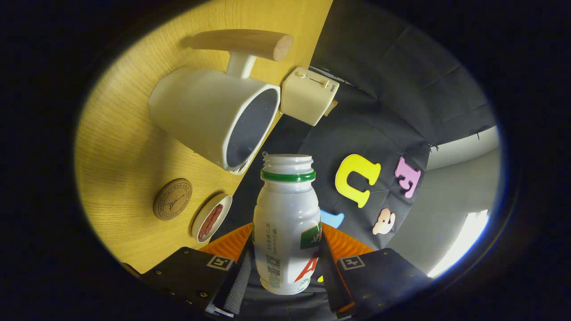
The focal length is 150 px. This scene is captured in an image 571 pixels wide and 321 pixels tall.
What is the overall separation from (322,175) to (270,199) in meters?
0.723

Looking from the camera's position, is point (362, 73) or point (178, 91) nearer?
point (178, 91)

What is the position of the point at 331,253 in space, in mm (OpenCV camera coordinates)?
(30, 70, 82)

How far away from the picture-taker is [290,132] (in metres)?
0.779

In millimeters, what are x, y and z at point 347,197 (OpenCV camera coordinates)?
(353, 216, 810)

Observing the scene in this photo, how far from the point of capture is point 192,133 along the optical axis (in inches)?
2.97

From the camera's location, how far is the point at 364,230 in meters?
0.817

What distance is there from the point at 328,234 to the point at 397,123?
1.301 m

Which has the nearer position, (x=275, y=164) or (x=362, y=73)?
(x=275, y=164)

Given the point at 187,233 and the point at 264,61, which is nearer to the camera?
the point at 264,61

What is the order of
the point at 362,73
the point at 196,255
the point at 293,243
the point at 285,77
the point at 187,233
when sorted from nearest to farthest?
1. the point at 196,255
2. the point at 293,243
3. the point at 187,233
4. the point at 285,77
5. the point at 362,73

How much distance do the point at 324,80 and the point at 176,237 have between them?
65.8 centimetres

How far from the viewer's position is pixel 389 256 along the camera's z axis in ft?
0.194

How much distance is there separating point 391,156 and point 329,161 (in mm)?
552

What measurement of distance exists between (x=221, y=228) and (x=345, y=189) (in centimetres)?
75.5

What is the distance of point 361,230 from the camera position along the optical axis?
0.813m

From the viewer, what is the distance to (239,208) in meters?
0.702

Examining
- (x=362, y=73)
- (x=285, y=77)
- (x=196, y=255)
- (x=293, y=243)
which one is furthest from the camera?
(x=362, y=73)

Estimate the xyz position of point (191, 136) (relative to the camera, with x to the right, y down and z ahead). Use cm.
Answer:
(-6.2, -2.2, 7.7)

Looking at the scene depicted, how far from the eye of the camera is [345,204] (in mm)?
804

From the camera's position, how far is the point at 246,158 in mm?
132

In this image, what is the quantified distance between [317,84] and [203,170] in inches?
15.92

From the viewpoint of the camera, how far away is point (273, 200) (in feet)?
0.316
